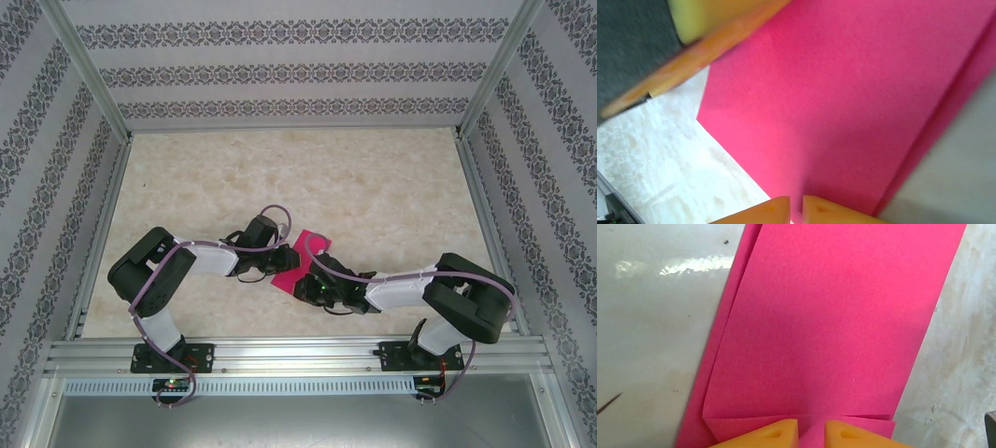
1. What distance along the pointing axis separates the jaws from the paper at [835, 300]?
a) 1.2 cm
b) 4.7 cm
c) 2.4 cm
c) 2.4 cm
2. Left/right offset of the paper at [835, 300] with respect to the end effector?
Right: 0.8 cm
